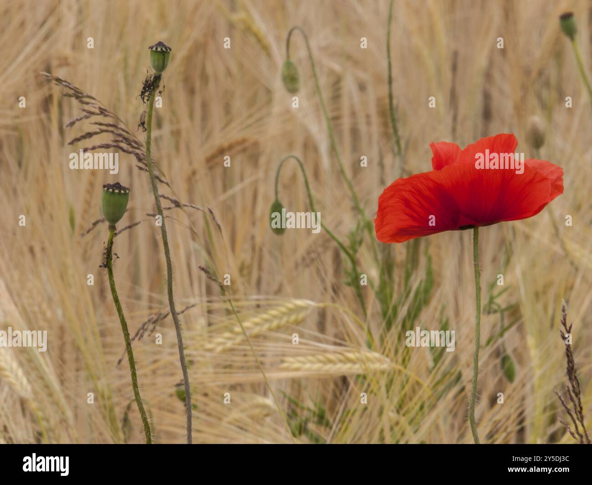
- Kindly provide the distance between the red poppy flower at (x=466, y=190) and the green poppy seed pod at (x=114, y=202). (Unit: centimetres) Just the number.
= 13.8
- how long the green poppy seed pod at (x=114, y=202) in real life
(Unit: centimetres) Just the number.
= 1.7
- Please, the length of the red poppy flower (centimetres)? Just the number.
= 7.6
- Estimate the green poppy seed pod at (x=114, y=202)'s real width, not how big it looks in the image. (Unit: centimetres) Just the number.
= 1.0
- How far away does the green poppy seed pod at (x=114, y=202) sit from the point where this was shot (centimetres)? Just the number.
= 39.7
